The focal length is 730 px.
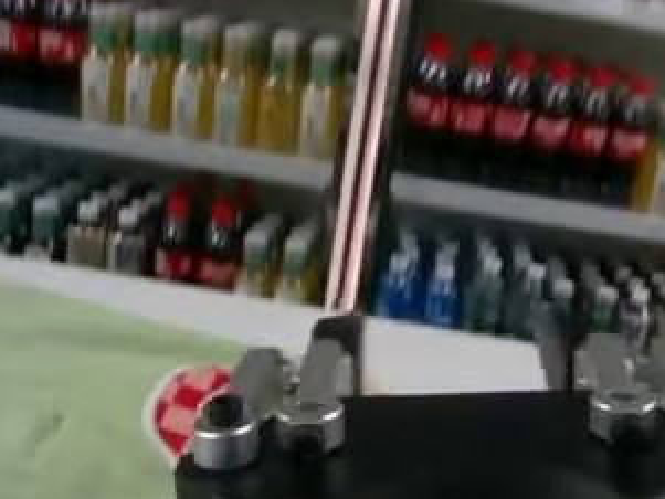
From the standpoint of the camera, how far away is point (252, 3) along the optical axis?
149.3cm

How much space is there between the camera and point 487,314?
49.94 inches

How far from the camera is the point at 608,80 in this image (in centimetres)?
119.6

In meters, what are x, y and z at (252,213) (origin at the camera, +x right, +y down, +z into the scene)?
(-0.144, -0.071, 1.424)

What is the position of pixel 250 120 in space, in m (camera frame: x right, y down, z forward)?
(-0.134, -0.223, 1.278)

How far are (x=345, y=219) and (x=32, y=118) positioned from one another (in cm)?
54.1

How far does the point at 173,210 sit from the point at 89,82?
24.9 centimetres

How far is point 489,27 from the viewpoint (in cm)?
140.6

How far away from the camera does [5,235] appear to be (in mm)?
1358

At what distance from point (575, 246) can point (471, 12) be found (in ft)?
1.72

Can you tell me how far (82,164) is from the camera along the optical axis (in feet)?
5.13

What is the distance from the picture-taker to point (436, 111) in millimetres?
1221

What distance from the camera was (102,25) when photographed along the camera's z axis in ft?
4.12

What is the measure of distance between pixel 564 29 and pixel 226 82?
67.4cm

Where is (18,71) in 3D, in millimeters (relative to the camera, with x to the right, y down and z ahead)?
(-510, -297, 1296)

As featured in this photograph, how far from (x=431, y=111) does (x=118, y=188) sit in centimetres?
62.6

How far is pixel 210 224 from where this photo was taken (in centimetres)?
132.8

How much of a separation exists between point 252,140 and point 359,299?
33.2cm
